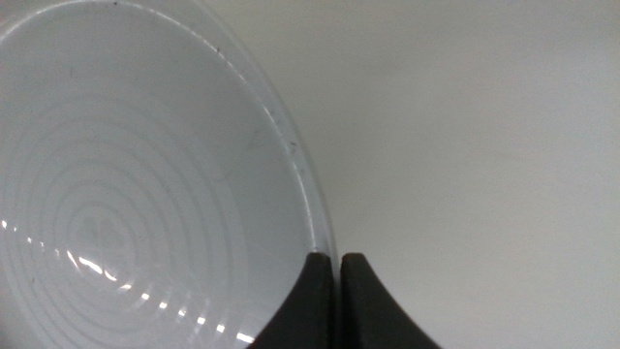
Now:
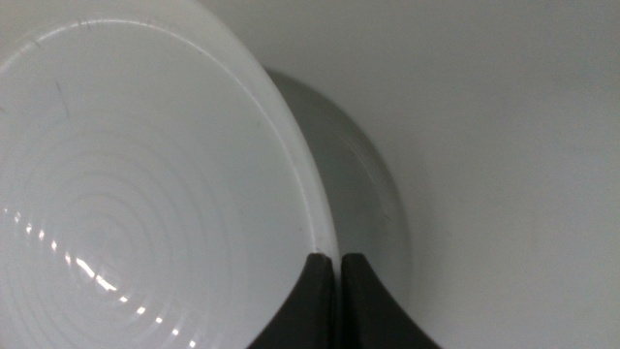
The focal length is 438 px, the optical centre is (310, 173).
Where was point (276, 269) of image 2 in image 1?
[88, 216]
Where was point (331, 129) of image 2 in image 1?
hidden
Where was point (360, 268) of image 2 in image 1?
on the gripper
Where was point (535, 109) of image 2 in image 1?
[348, 31]
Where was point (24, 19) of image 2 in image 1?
out of view
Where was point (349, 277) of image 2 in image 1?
on the gripper
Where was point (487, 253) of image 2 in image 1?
[340, 174]
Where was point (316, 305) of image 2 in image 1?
on the gripper
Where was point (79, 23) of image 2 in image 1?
out of view
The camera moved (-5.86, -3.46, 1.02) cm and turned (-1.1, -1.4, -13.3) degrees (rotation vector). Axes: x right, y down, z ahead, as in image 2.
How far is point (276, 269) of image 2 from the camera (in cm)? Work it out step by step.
Match in image 1: (88, 216)
Lens distortion: small
With the camera's turn undone = (88, 216) rotated by (1.1, 1.4, 13.3) degrees = (98, 157)
Parallax in x = 98 - 276 = -178 px
Pixels from centre = 98 - 310 = -212 px
Depth = (focal length · move right - pixels from centre · move ahead) / parallax = (438 · (-5.86) - (-212) · 1.02) / (-178) = (-2566.68 - (-216.24)) / (-178) = -2350.44 / (-178) = 13.2 cm
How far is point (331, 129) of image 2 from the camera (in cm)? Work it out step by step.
Match in image 1: hidden, so can't triangulate
Depth by eye ≈ 20.0 cm
